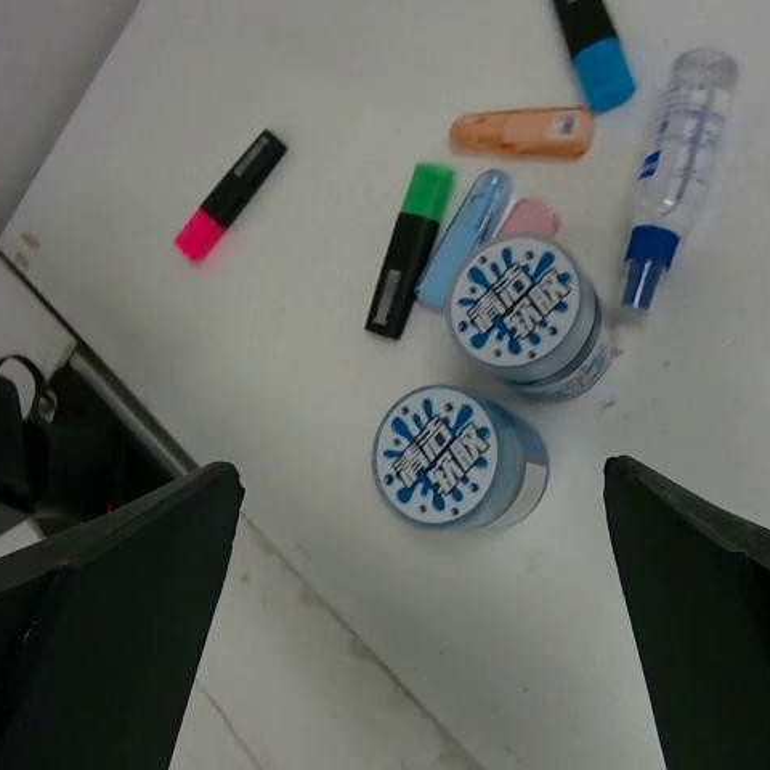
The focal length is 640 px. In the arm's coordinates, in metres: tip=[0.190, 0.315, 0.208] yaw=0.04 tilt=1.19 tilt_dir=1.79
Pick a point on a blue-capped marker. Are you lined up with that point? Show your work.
Blue-capped marker: pixel (591, 36)
Going straight down, the gripper lands at: (590, 520)
Offset right in the image ≈ 0.027 m
Offset up in the image ≈ 0.255 m
Image right, in the arm's axes = (cos(yaw), sin(yaw)) = (cos(0.04), sin(0.04)) = (0.999, 0.040)
Image up, in the arm's axes = (-sin(yaw), cos(yaw)) = (-0.040, 0.999)
Move = offset right × image right + offset up × image up = 0.027 × (0.999, 0.040) + 0.255 × (-0.040, 0.999) = (0.017, 0.256) m
New position = tip + move = (0.190, 0.315) + (0.017, 0.256) = (0.207, 0.571) m
Length of the move = √(0.017² + 0.256²) = 0.257 m
Lined up (within 0.02 m)? 0.257 ≥ 0.02, so no
